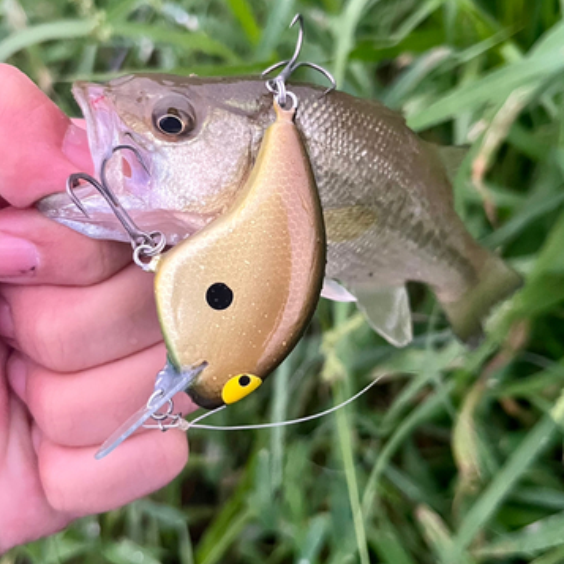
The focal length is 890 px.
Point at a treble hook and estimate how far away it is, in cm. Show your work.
Position in the image: (119, 210)
Opposite edges: (84, 172), (154, 255)
Span in the image = sqrt((154 - 84)**2 + (255 - 172)**2) = 109 px
Physical span ~ 2.0 cm
Distance = focal length * physical span / span in the image = 890 * 2.0 / 109 = 16.3 cm
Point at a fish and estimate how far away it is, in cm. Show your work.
Position in the image: (346, 172)
Opposite edges: (76, 97), (517, 277)
Span in the image = sqrt((517 - 76)**2 + (277 - 97)**2) = 476 px
Physical span ~ 9.6 cm
Distance = focal length * physical span / span in the image = 890 * 9.6 / 476 = 17.9 cm
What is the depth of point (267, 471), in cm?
27.1
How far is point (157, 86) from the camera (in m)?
0.170
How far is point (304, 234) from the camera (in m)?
0.156
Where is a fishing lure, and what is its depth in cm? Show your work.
Position in the image: (236, 275)
Opposite edges: (103, 455), (318, 67)
Span in the image = sqrt((318 - 103)**2 + (455 - 67)**2) = 444 px
Physical span ~ 7.8 cm
Distance = focal length * physical span / span in the image = 890 * 7.8 / 444 = 15.6 cm
